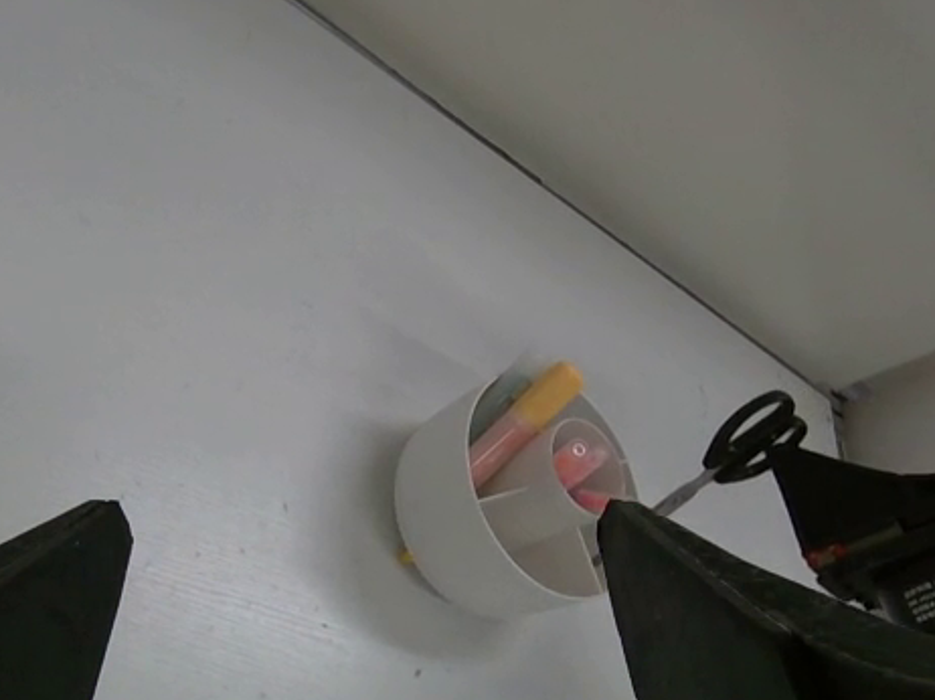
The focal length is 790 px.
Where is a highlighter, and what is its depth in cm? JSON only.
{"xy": [551, 387], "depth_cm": 46.3}
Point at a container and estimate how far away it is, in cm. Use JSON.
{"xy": [450, 520], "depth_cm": 45.6}
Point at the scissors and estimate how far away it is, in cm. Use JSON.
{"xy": [747, 433], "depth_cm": 47.0}
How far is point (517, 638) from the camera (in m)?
0.544
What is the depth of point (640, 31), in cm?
63.8
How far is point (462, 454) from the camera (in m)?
0.448
